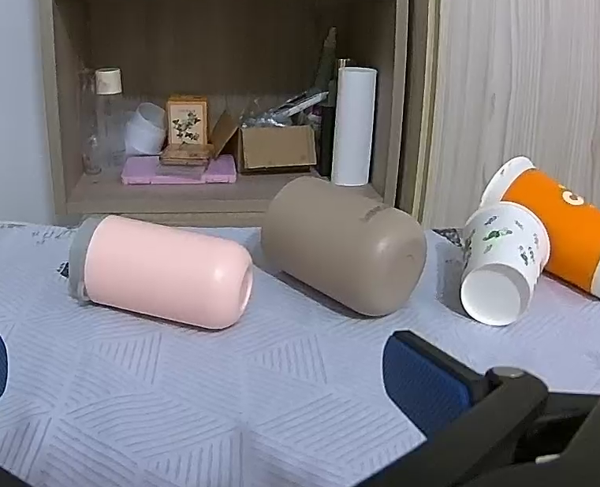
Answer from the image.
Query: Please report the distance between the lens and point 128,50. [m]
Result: The camera is 0.97 m from point 128,50.
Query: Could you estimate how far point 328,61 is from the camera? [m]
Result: Around 1.00 m.
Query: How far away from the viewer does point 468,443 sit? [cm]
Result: It's roughly 8 cm from the lens.
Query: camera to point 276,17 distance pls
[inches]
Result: Looks like 39 in.
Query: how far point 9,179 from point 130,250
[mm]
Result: Roughly 897 mm in a straight line.
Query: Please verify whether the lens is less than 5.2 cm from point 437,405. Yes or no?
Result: No.
